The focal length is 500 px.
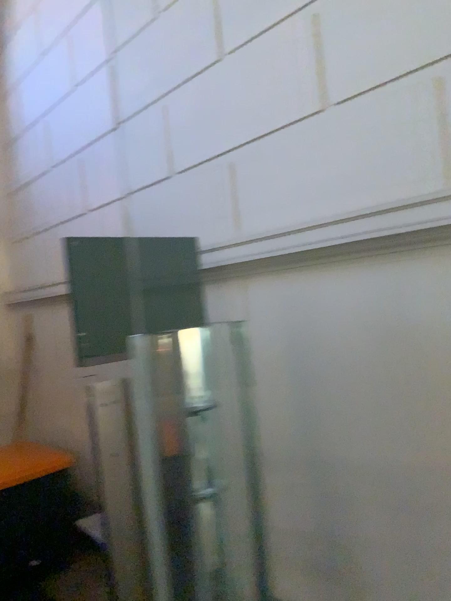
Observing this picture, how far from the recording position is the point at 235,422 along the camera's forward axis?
214cm

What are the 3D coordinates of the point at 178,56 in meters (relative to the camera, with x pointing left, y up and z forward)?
(0.22, 1.15, 2.41)

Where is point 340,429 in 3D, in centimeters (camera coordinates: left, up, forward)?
(-42, -50, 183)

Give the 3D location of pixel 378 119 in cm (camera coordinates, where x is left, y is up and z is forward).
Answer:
(-51, 58, 165)

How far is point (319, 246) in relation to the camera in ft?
5.79

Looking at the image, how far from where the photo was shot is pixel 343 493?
1.84 metres

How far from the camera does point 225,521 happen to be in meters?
2.20

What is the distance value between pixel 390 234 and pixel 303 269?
1.43ft

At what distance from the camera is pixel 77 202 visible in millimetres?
3115

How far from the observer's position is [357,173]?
1.73 meters

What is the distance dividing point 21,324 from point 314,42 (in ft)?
9.59

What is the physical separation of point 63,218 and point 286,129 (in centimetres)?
184

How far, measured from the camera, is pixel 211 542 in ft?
7.15

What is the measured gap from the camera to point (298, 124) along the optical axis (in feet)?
6.29

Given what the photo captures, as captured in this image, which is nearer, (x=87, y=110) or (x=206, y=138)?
(x=206, y=138)

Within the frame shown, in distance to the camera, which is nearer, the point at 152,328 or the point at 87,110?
the point at 152,328

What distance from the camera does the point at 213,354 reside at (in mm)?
2164

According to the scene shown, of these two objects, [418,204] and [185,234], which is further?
[185,234]

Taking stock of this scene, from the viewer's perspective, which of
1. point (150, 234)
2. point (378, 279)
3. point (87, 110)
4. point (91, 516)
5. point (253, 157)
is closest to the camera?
point (378, 279)

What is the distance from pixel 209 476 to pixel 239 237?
41.5 inches

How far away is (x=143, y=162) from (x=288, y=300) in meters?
1.18

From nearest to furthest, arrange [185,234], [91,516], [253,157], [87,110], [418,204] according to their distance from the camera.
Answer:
[418,204] < [91,516] < [253,157] < [185,234] < [87,110]

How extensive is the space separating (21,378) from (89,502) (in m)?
1.14
